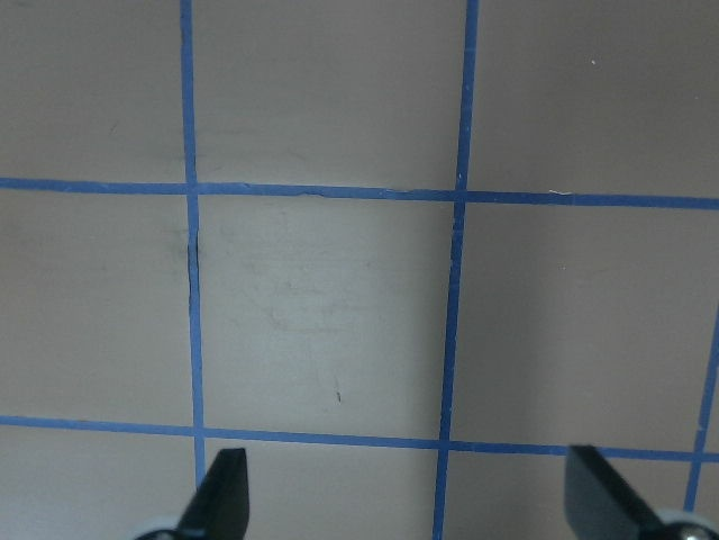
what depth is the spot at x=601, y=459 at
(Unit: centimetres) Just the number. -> 13.4
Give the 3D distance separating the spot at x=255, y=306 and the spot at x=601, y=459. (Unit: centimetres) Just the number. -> 38.8
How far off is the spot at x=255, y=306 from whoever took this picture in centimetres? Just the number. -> 48.6
